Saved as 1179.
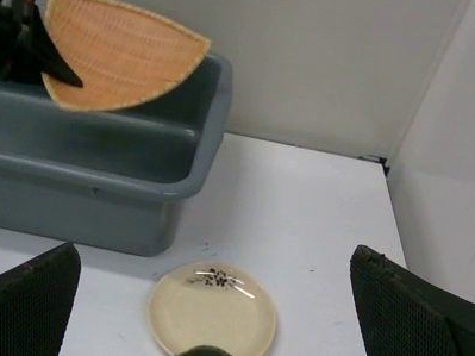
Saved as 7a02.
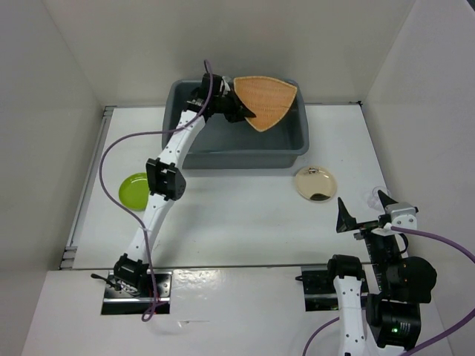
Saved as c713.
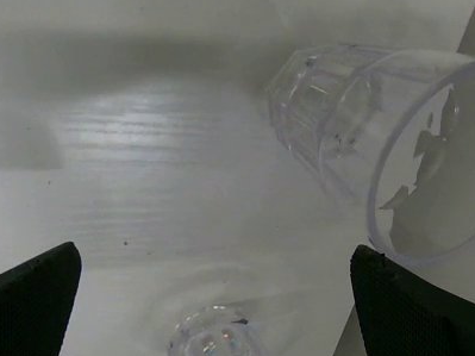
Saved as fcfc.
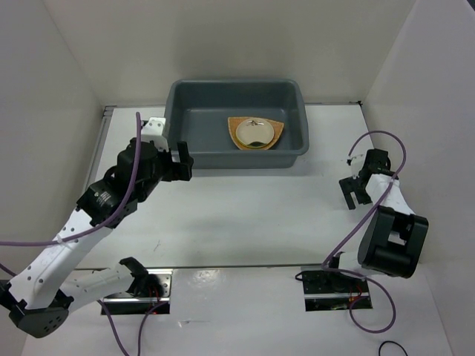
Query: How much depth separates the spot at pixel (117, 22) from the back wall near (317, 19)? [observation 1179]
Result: The extra depth of the back wall near (317, 19) over the spot at pixel (117, 22) is 11.8 cm.
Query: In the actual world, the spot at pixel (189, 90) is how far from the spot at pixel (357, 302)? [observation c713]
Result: A string stretched from the spot at pixel (189, 90) to the spot at pixel (357, 302) would measure 9.3 cm.
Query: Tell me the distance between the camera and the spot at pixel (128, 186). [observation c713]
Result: The distance from the camera to the spot at pixel (128, 186) is 18.2 cm.
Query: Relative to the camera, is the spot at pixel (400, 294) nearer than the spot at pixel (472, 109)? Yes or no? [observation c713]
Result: yes
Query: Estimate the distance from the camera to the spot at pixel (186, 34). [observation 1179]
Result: From where the picture was taken, the spot at pixel (186, 34) is about 63.1 cm away.
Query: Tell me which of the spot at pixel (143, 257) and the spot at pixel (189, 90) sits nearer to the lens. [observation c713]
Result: Of the spot at pixel (143, 257) and the spot at pixel (189, 90), the shallower in depth is the spot at pixel (189, 90).
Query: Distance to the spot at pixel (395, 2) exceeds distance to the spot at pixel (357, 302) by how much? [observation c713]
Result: Compared with the spot at pixel (357, 302), the spot at pixel (395, 2) is farther from the lens by 4.2 cm.
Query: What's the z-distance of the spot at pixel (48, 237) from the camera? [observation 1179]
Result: The spot at pixel (48, 237) appears at a camera distance of 59.6 cm.
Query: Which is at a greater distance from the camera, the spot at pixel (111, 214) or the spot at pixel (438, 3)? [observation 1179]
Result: For the spot at pixel (111, 214) versus the spot at pixel (438, 3), the deeper object is the spot at pixel (438, 3).
